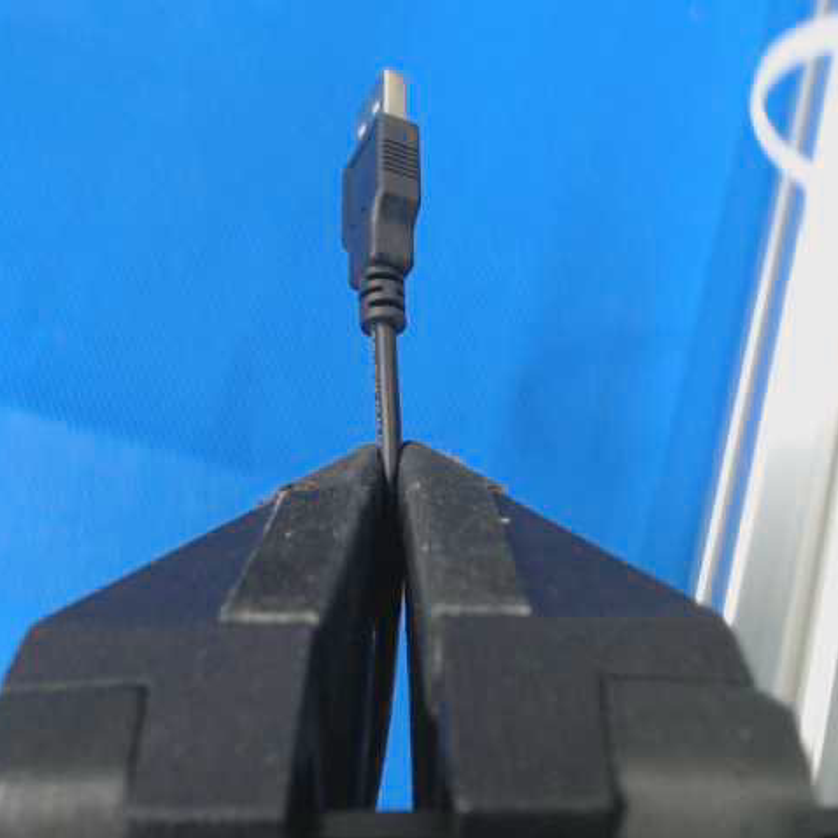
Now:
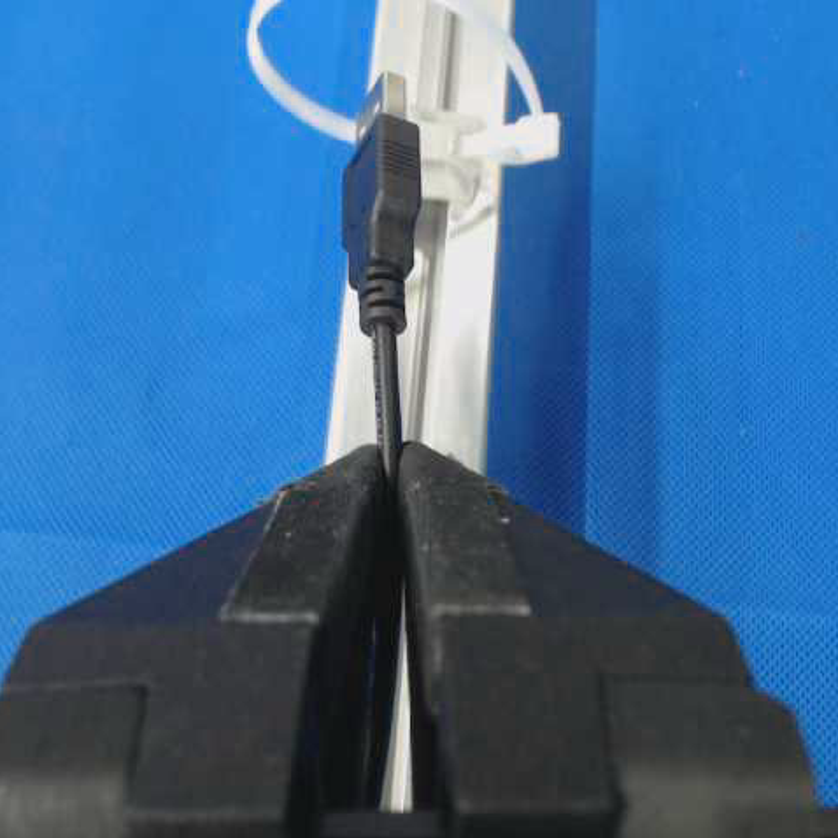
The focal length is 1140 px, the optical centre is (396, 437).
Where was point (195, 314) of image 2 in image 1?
[576, 306]
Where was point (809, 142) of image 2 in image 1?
out of view
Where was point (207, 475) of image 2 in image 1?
[575, 480]
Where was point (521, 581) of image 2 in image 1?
on the gripper
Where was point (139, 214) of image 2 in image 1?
[526, 189]
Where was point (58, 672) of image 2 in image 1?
on the gripper
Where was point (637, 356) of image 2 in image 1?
out of view
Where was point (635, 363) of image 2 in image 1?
out of view
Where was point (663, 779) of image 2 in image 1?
on the gripper
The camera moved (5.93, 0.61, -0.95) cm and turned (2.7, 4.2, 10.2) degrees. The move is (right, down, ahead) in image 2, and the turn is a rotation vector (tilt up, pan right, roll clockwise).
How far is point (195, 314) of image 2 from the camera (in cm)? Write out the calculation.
Match in image 1: (576, 306)
Lens distortion: small
Without the rotation = (576, 306) rotated by (-2.7, -4.2, -10.2) degrees = (470, 339)
Parallax in x = 470 - 195 = 275 px
Pixels from centre = 470 - 396 = 74 px
Depth = (focal length * move right - pixels from centre * move ahead) / parallax = (1140 * 5.93 - 74 * (-0.95)) / 275 = (6760.2 - (-70.3)) / 275 = 6830.5 / 275 = 24.8 cm
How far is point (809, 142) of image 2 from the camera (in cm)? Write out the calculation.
Match in image 1: out of view, so can't triangulate
Estimated depth ~ 26.8 cm
